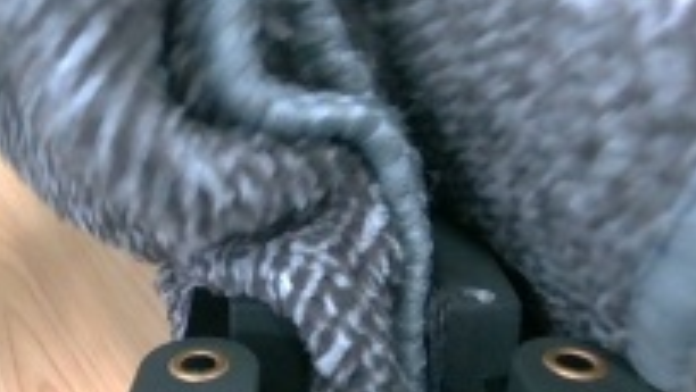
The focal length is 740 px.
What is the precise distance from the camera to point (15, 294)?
0.988 ft

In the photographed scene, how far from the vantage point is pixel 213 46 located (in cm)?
7.6

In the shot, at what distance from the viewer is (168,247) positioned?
0.078 meters

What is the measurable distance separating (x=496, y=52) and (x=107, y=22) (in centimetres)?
4.1

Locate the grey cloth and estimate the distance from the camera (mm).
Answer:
[278,52], 81 mm

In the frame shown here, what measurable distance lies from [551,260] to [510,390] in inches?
0.67

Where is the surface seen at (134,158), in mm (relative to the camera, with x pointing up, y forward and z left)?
(4, 73, 22)

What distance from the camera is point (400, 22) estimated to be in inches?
3.46

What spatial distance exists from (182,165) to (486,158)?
0.034 m

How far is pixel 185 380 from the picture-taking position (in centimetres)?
6.8

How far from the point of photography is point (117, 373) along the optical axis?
253mm

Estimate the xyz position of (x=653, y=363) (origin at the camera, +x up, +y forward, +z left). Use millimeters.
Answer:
(-17, 76, -30)

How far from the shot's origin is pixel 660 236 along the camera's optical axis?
2.93 inches

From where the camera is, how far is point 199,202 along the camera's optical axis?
75 mm
